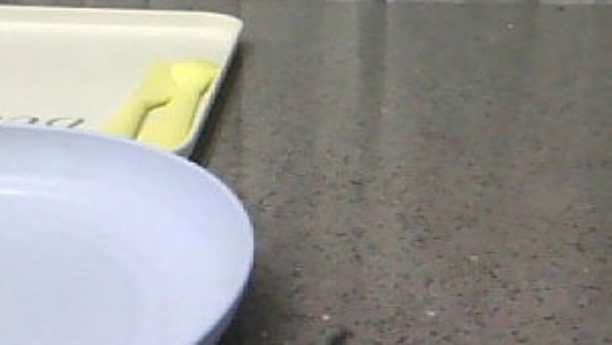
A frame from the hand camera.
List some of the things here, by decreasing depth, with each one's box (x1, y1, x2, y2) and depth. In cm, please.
1. yellow knife: [101, 59, 176, 138], 52.4 cm
2. yellow knife: [138, 59, 219, 150], 46.5 cm

